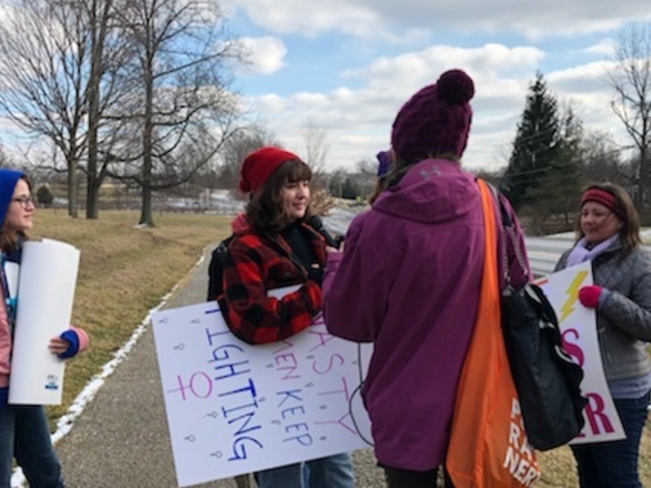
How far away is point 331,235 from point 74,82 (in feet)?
96.0

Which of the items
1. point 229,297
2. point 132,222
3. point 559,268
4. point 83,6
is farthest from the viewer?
point 132,222

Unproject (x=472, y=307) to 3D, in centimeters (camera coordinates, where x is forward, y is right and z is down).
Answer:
(206, 43, 19)

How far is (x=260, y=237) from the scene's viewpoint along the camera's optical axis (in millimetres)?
2809

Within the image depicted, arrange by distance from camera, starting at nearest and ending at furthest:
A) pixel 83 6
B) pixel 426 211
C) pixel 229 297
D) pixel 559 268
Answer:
pixel 426 211, pixel 229 297, pixel 559 268, pixel 83 6

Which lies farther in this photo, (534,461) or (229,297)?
(229,297)

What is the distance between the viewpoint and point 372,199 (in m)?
2.53

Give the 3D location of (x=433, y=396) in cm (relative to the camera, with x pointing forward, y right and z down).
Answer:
(205, 32, 44)

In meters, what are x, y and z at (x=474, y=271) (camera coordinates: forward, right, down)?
(2.06, 0.44, 0.08)

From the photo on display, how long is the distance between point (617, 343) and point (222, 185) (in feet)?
222

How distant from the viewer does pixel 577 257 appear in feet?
10.9

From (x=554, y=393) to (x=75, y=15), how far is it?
101 ft

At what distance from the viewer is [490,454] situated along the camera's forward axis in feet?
6.58

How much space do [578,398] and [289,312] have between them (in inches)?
45.3

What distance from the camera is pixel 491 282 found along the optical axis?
6.85 ft

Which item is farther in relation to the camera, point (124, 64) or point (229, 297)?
point (124, 64)

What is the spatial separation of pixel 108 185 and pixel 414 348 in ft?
240

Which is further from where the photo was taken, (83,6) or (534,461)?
(83,6)

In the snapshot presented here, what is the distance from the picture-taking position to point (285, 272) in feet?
9.24

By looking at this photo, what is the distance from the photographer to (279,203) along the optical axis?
280 cm

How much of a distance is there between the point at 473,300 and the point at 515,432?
0.42 m

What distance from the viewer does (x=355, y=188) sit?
7616 cm

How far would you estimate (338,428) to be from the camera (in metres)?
2.95
